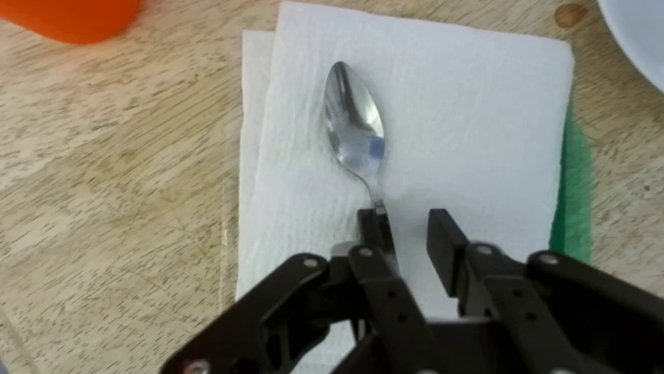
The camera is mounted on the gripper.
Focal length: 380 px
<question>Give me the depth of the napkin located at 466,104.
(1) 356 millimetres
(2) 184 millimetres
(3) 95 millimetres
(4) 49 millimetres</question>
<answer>2</answer>
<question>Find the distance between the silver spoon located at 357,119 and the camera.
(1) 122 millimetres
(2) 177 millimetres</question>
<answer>2</answer>
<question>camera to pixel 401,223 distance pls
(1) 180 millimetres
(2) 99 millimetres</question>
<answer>1</answer>
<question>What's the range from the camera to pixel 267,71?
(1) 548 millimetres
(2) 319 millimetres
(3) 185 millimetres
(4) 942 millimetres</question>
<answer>3</answer>
